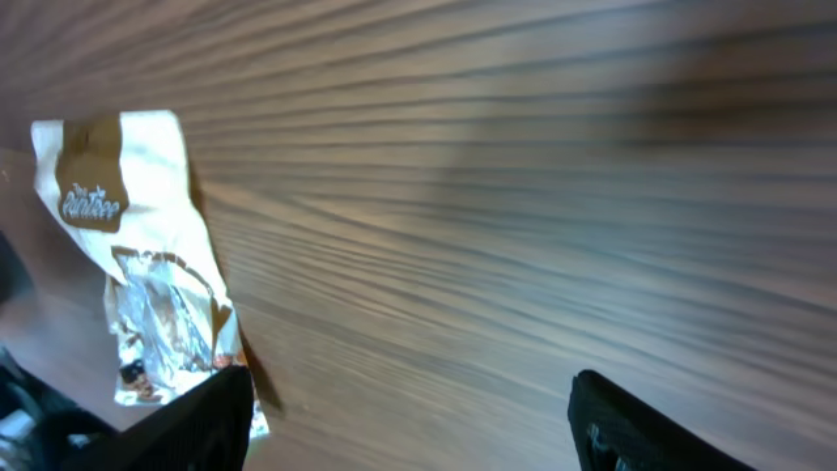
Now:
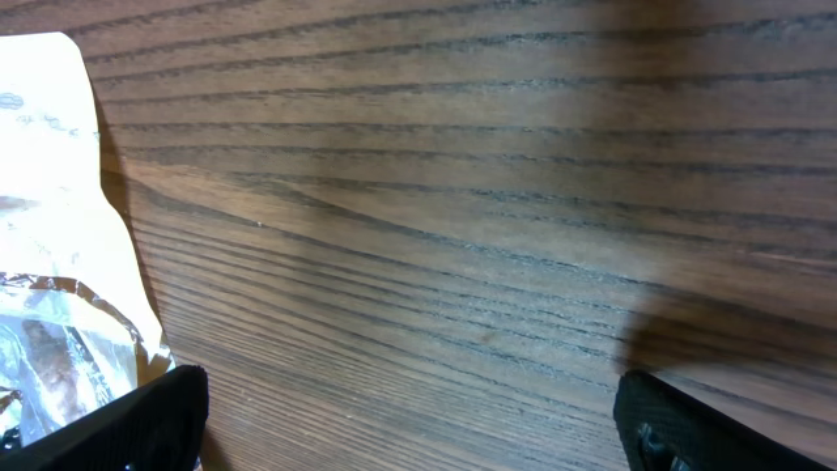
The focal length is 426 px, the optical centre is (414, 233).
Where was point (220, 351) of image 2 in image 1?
[261, 302]
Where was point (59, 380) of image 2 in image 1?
[167, 319]
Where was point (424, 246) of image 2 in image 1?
[364, 232]
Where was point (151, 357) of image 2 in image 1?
[220, 307]
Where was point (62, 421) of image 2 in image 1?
[169, 347]
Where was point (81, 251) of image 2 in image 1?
[179, 237]
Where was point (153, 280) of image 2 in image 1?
[220, 256]
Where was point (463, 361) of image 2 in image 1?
[396, 303]
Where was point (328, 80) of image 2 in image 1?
[305, 140]
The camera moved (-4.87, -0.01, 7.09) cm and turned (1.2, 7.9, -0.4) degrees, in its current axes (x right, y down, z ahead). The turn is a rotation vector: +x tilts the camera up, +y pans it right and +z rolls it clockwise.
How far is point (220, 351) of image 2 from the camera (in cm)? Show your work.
Match in image 1: (261, 302)
Lens distortion: small
Corrected for the turn = (261, 302) rotated by (-1.2, -7.9, 0.4) degrees = (189, 314)
Disparity in y = 314 - 351 = -37 px
Pixels from centre = 314 - 233 = 81 px
Depth = (focal length * move down - pixels from centre * move ahead) / disparity = (426 * (-0.01) - 81 * 7.09) / (-37) = (-4.26 - 574.29) / (-37) = -578.55 / (-37) = 15.6 cm
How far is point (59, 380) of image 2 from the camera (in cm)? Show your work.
Match in image 1: (167, 319)
Lens distortion: small
Corrected for the turn = (167, 319) rotated by (-1.2, -7.9, 0.4) degrees = (79, 335)
Disparity in y = 335 - 380 = -45 px
Pixels from centre = 335 - 233 = 102 px
Depth = (focal length * move down - pixels from centre * move ahead) / disparity = (426 * (-0.01) - 102 * 7.09) / (-45) = (-4.26 - 723.18) / (-45) = -727.44 / (-45) = 16.2 cm
